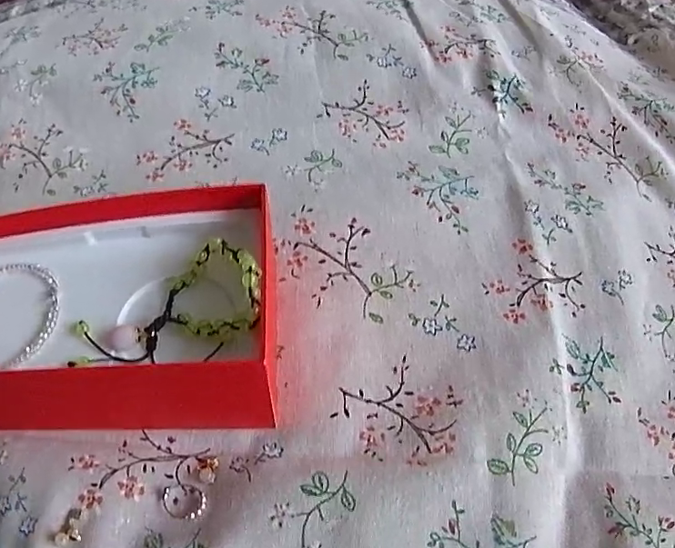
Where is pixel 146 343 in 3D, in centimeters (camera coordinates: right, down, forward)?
(-7.9, 2.8, 22.3)

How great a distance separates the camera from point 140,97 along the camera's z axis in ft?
1.174

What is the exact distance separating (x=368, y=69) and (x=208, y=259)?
204 mm

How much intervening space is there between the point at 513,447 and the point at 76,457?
0.192 m

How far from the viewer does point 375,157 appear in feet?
1.105

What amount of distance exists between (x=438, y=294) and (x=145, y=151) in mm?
201

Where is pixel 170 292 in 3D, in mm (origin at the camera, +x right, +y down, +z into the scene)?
(-72, 7, 237)

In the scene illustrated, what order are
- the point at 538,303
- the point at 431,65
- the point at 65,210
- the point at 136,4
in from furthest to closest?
the point at 136,4
the point at 431,65
the point at 538,303
the point at 65,210

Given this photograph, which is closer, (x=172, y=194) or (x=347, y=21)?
(x=172, y=194)

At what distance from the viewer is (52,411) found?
21.2cm

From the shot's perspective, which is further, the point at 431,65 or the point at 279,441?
the point at 431,65

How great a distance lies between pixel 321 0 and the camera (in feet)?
1.352

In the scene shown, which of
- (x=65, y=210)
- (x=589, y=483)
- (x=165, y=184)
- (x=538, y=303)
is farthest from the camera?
(x=165, y=184)

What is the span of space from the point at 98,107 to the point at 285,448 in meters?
0.271

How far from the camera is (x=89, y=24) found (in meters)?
0.404

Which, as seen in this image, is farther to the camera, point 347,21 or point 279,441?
point 347,21

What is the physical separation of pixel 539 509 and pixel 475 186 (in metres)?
0.182

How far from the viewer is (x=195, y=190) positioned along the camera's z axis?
0.247 m

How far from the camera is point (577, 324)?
0.878 ft

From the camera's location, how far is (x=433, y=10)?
1.351 feet

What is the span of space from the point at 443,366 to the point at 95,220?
0.177 meters

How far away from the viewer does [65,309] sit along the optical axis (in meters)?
0.232

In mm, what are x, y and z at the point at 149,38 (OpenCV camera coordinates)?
(-126, -186, 385)
